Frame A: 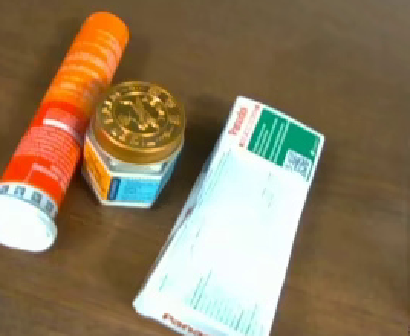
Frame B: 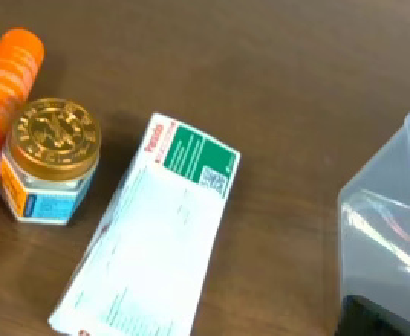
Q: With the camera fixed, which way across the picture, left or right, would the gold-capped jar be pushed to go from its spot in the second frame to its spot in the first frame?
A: right
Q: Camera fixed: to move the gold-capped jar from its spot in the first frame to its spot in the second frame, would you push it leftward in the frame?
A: yes
